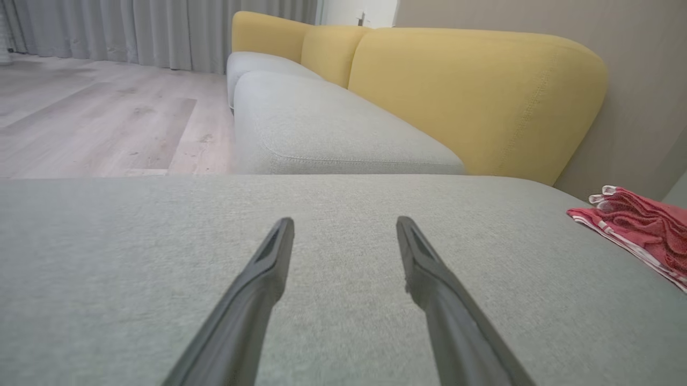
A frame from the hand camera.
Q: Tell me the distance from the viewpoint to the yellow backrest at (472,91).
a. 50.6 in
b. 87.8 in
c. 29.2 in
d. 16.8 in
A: c
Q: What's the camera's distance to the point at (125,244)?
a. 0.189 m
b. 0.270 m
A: a
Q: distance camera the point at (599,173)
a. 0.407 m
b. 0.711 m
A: b
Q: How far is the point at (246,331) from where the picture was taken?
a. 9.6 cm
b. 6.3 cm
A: b
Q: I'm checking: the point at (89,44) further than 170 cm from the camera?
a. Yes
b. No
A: a
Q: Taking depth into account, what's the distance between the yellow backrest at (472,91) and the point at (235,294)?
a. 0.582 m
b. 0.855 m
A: b
